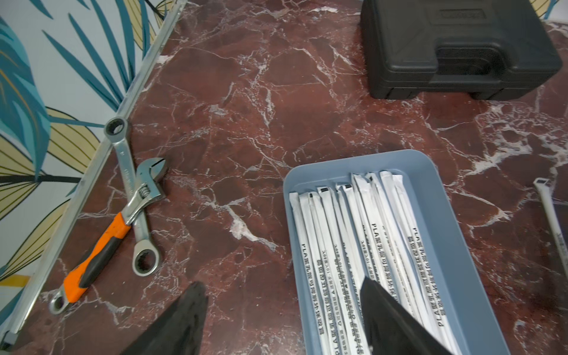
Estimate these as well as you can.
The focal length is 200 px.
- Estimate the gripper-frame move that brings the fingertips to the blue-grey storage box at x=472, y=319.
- Right by 0.199 m; down by 0.133 m; forward by 0.060 m.
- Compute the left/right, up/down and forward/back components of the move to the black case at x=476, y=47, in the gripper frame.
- Right by 0.267 m; up by 0.113 m; forward by 0.258 m.
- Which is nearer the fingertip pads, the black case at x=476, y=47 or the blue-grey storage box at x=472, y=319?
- The blue-grey storage box.
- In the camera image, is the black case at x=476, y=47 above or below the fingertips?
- Above.
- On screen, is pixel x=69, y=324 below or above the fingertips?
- Below.
